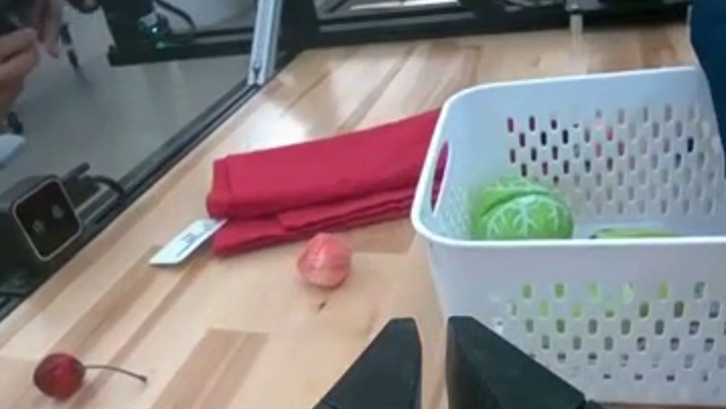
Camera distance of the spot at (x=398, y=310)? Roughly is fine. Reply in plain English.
In this image, the depth of the spot at (x=398, y=310) is roughly 33 cm.

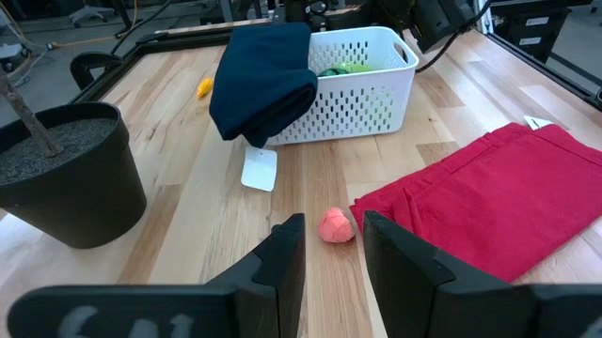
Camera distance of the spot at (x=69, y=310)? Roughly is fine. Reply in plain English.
In this image, the depth of the spot at (x=69, y=310) is roughly 4 cm.

